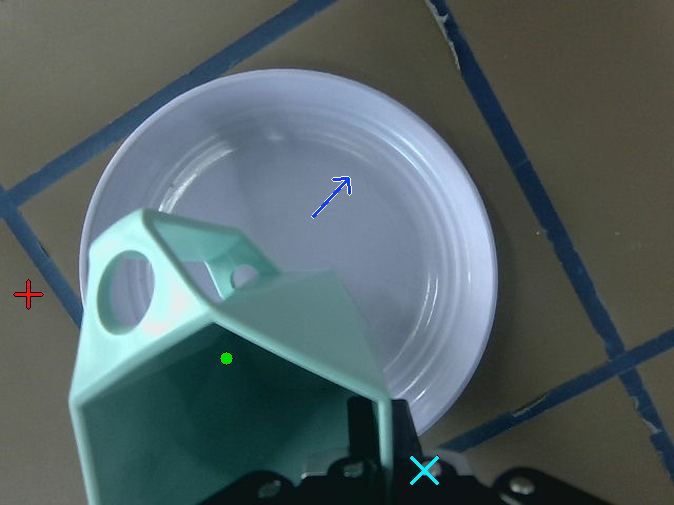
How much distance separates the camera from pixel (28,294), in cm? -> 26.7 cm
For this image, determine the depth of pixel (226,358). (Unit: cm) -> 20.8 cm
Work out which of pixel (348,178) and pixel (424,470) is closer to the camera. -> pixel (424,470)
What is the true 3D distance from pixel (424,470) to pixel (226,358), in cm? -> 11.8 cm
